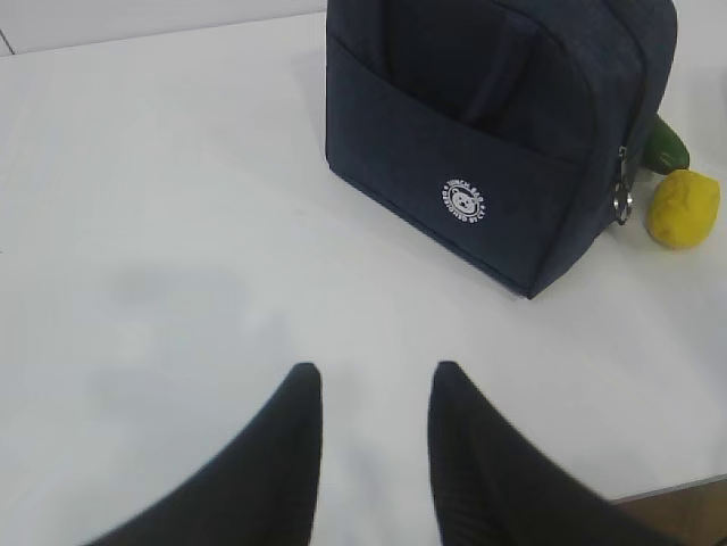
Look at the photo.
What distance is there between the point at (261,254) and the point at (500,113)?
A: 211 millimetres B: 353 millimetres C: 589 millimetres

A: 211 millimetres

Compute the depth of the point at (165,140) in camera coordinates.
A: 162 millimetres B: 517 millimetres C: 289 millimetres D: 924 millimetres

B: 517 millimetres

Does the camera see the point at (437,243) from a shorter distance than the point at (202,100)?
A: Yes B: No

A: Yes

Is the distance from the camera to the point at (43,50) smaller than the distance from the camera to the point at (500,113)?
A: Yes B: No

B: No

